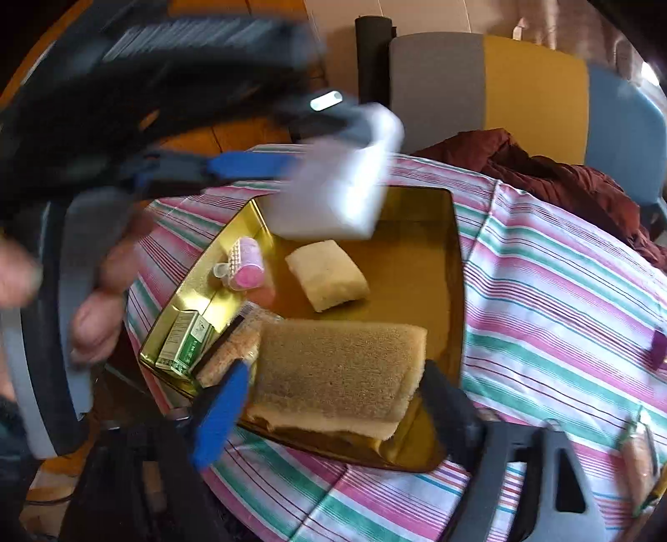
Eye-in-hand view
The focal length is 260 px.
Estimate how far from the lens the spot at pixel <521, 294> is. (in m)
Answer: 0.208 metres.
What's the depth of the spot at pixel <401, 320> in this frame? (in m)
Answer: 0.225 metres.
Tell me the distance between the camera and the spot at pixel <423, 420>. (in m)
Answer: 0.169 metres.
Which is nearer to the camera, would you say: the spot at pixel <437, 136> or the spot at pixel <426, 189>?
Answer: The spot at pixel <426, 189>.
how much deeper in the frame is the spot at pixel <437, 180> than the spot at pixel <214, 425>
(in m)
Answer: 0.288 metres.
What's the 3D distance the spot at pixel <214, 425> to the spot at pixel <521, 294>? (in m)
Answer: 0.272 metres.
